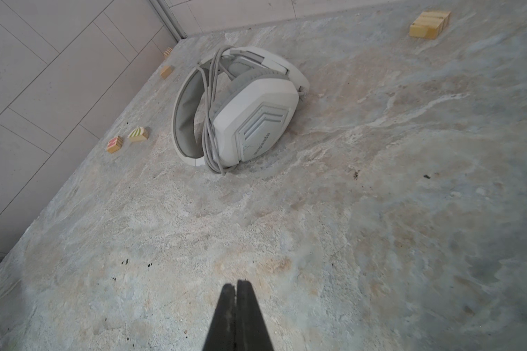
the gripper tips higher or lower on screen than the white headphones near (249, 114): lower
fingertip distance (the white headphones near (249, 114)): 18.1 cm
